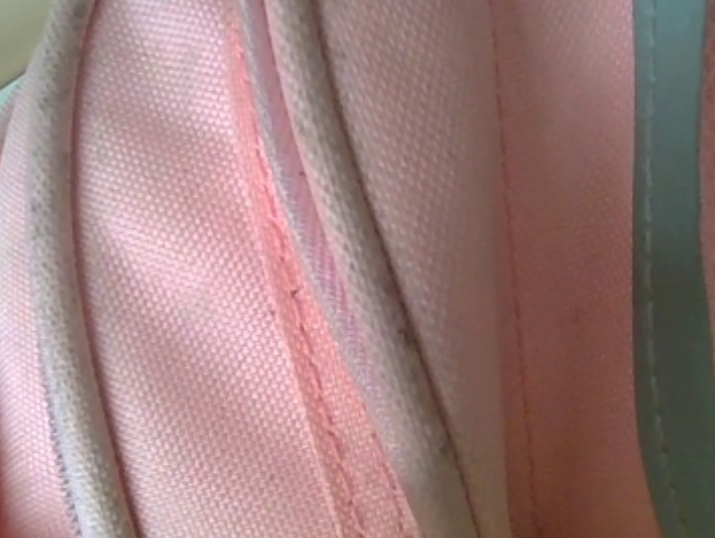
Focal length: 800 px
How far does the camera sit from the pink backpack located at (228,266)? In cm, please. It's 10.1 centimetres away.
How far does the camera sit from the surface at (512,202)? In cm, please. It's 9.2 centimetres away.
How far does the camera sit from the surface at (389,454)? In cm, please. It's 7.6 centimetres away.
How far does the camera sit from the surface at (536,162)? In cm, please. It's 9.3 centimetres away.
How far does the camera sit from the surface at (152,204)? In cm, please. It's 10.7 centimetres away.
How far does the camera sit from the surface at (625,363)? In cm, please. It's 9.0 centimetres away.
